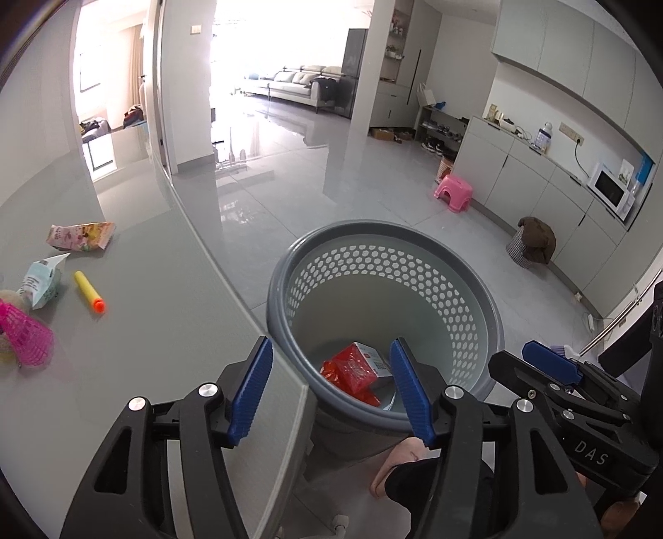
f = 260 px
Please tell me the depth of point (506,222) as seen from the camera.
~6.1 feet

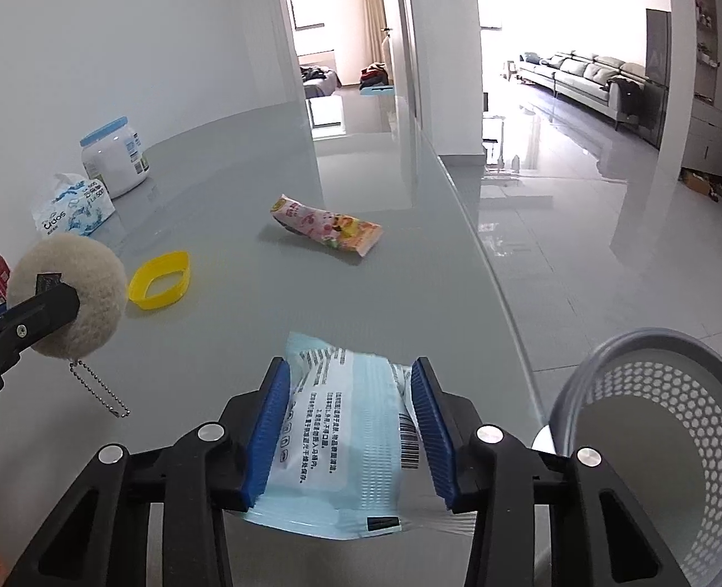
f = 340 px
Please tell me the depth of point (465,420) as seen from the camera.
~0.3 feet

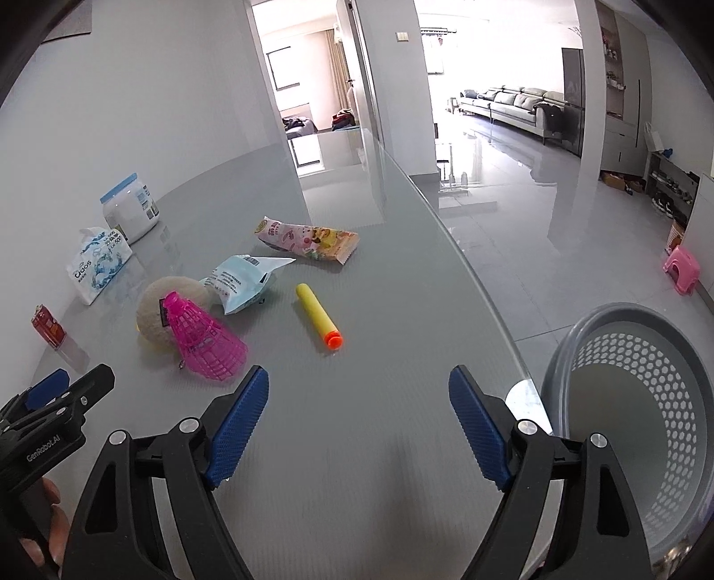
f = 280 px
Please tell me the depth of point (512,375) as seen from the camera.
~0.5 feet

